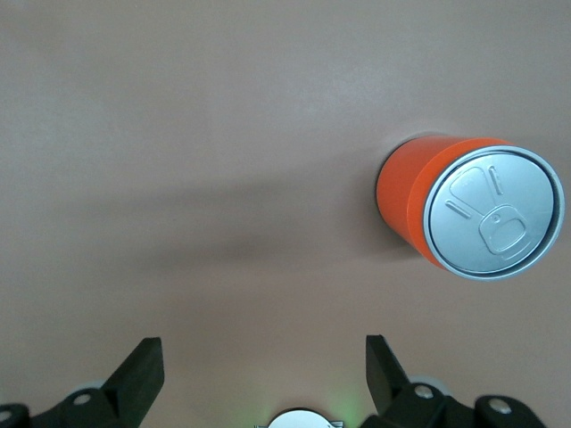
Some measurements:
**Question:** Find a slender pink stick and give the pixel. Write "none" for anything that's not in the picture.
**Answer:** none

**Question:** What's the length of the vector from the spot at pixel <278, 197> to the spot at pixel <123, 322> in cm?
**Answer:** 39.7

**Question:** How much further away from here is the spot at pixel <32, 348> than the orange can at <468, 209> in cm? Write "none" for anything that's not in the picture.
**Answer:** 29.2

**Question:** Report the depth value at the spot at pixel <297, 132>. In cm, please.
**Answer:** 58.3

